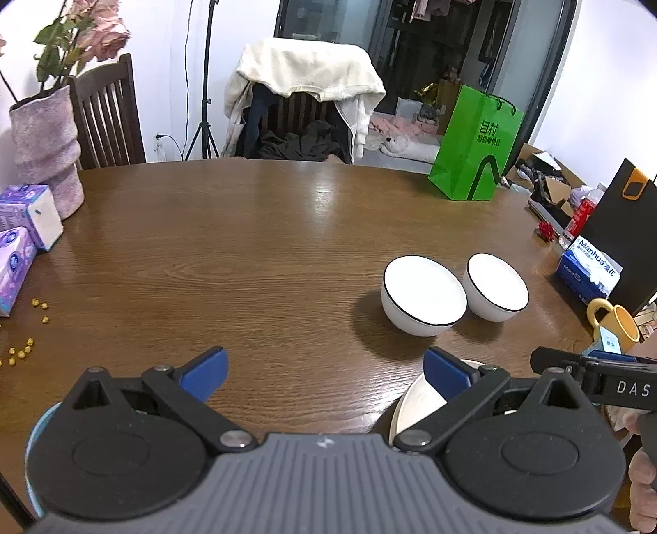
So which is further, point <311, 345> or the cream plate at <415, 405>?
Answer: That would be point <311, 345>.
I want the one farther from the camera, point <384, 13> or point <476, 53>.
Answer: Looks like point <476, 53>.
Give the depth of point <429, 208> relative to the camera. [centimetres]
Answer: Looks like 64.1 cm.
